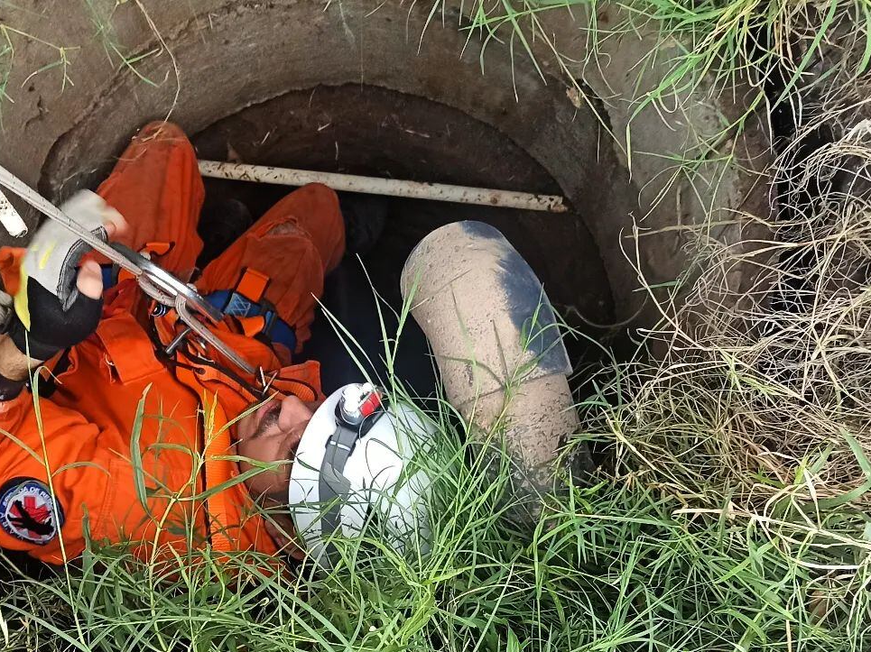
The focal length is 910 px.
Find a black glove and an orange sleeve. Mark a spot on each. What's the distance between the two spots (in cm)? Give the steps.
Black glove: pixel (60, 282), depth: about 107.5 cm
Orange sleeve: pixel (2, 460), depth: about 117.5 cm
Difference across the image: about 23.9 cm
Depth difference = 117.5 - 107.5 = 10.0 cm
Total distance = sqrt(difference across the image^2 + depth difference^2) = sqrt(23.9^2 + 10.0^2) = 25.9 cm
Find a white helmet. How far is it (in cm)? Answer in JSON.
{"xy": [359, 469], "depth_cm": 112.8}
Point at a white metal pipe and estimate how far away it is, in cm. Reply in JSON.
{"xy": [385, 186], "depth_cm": 164.3}
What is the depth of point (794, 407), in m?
0.96
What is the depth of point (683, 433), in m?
1.02
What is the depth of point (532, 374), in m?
1.08
